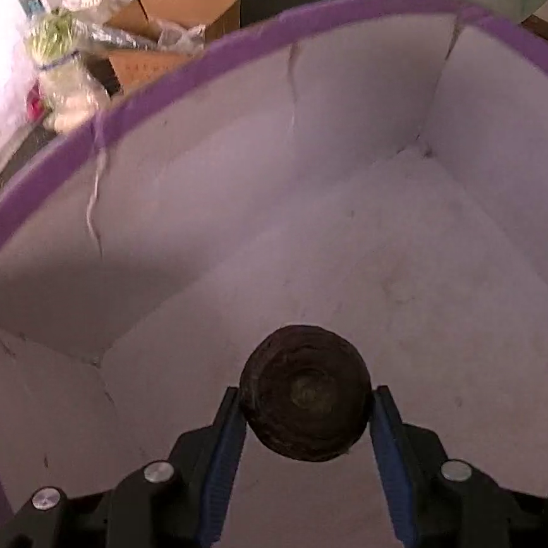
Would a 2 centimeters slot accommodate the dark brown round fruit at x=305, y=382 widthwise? No
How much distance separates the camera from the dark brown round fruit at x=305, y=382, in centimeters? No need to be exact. About 12 centimeters
